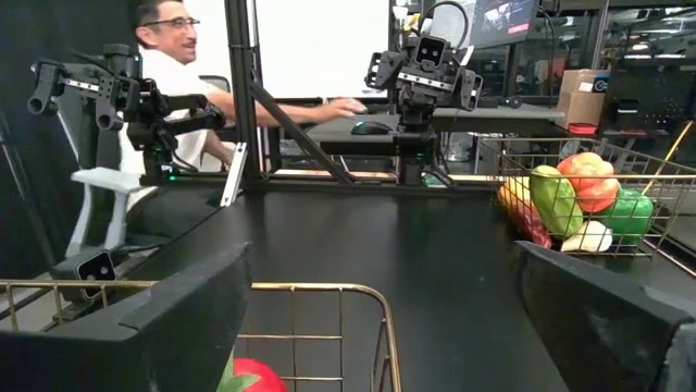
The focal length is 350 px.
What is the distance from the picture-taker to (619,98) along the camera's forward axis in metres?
2.132

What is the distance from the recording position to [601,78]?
2213 mm

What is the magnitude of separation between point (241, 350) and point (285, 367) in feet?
0.163

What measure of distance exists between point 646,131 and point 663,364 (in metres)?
2.783

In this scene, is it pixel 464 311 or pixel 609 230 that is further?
pixel 609 230

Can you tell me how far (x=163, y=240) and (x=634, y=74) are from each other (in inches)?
102.93

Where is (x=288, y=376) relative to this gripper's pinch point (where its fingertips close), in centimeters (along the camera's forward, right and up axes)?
(19.1, -6.7, -13.5)

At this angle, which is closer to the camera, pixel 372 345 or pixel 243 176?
pixel 372 345

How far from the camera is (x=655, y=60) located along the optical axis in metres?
2.038

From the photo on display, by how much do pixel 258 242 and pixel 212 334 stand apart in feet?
1.580

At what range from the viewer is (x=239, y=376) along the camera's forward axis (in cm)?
18.0

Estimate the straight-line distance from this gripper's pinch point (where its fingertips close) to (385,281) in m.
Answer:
0.343

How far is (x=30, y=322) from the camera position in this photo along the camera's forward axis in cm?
36.4

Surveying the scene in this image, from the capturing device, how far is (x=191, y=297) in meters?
0.072

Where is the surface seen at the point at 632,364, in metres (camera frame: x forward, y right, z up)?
(0.066, 0.052, -0.032)

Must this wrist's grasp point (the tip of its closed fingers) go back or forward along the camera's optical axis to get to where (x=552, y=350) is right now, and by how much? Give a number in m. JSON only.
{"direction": "back", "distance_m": 0.022}

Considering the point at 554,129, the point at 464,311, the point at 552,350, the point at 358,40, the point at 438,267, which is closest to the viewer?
the point at 552,350

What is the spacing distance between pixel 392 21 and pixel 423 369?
327.1cm

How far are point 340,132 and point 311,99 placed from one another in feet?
7.597

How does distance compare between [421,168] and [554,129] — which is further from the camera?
[554,129]

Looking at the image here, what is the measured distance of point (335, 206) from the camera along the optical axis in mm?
703

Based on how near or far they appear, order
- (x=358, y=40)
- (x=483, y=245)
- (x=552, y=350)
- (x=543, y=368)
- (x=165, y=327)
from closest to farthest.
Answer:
1. (x=165, y=327)
2. (x=552, y=350)
3. (x=543, y=368)
4. (x=483, y=245)
5. (x=358, y=40)

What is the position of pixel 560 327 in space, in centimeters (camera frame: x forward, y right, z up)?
(8.5, 5.0, -3.1)

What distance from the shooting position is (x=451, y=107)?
570 millimetres

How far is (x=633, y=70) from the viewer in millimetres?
2074

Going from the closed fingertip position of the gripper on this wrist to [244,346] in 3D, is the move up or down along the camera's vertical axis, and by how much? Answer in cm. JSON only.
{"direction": "down", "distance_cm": 12.4}

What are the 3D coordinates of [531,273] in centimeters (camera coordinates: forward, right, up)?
(9.5, 4.8, -2.1)
